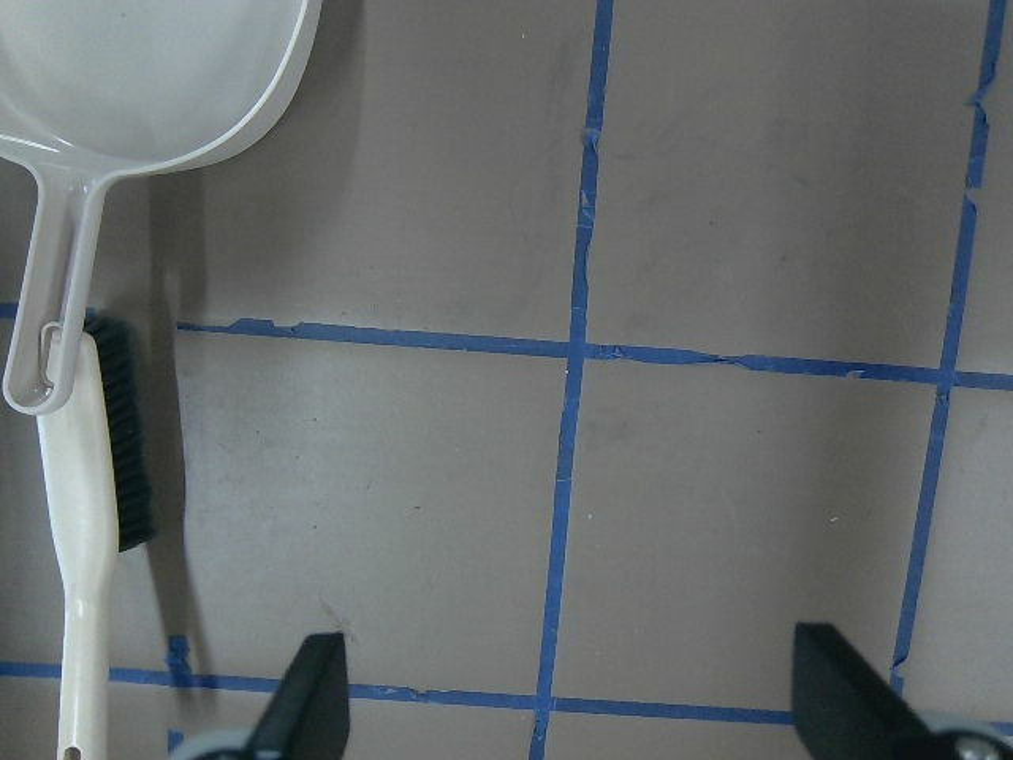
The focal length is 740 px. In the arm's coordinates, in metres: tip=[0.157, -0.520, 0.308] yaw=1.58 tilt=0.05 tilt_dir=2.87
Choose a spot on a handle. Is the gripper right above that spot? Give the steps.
Handle: at (68, 214)
Spot straight below the gripper: (524, 440)
Offset right in the image ≈ -0.236 m
Offset up in the image ≈ 0.135 m
Image right, in the arm's axes = (cos(yaw), sin(yaw)) = (cos(1.58), sin(1.58)) = (-0.009, 1.000)
Image up, in the arm's axes = (-sin(yaw), cos(yaw)) = (-1.000, -0.009)
Move = offset right × image right + offset up × image up = -0.236 × (-0.009, 1.000) + 0.135 × (-1.000, -0.009) = (-0.133, -0.237) m
New position = tip + move = (0.157, -0.520) + (-0.133, -0.237) = (0.024, -0.757) m
Distance to move = √((-0.133)² + (-0.237)²) = 0.272 m
Lined up (within 0.02 m)? 0.272 ≥ 0.02, so no
